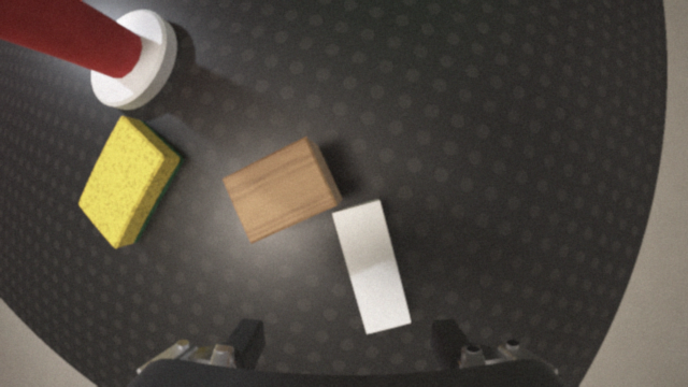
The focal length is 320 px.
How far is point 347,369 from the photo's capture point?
23.4cm

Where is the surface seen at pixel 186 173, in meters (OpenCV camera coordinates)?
(-0.124, -0.016, 0.234)

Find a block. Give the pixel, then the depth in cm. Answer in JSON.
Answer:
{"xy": [372, 266], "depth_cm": 21.0}

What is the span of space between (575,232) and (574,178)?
0.045m

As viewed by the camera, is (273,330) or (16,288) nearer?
(273,330)

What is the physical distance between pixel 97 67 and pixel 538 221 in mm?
358

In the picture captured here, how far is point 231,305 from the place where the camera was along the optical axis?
23.7 cm

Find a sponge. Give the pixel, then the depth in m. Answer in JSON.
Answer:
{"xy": [129, 181], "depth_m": 0.204}

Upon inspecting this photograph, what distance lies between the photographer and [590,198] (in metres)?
0.218

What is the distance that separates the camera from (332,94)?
226 millimetres

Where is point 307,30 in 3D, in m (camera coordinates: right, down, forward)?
(-0.027, -0.124, 0.225)

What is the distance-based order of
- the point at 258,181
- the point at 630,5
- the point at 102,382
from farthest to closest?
1. the point at 102,382
2. the point at 630,5
3. the point at 258,181

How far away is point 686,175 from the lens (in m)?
0.904

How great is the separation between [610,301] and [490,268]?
0.145 m

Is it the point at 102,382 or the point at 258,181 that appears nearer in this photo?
the point at 258,181

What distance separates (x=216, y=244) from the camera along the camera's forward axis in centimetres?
23.5

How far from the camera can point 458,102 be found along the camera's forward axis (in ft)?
0.726

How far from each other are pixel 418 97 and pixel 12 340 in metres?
2.608

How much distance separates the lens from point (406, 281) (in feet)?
0.750
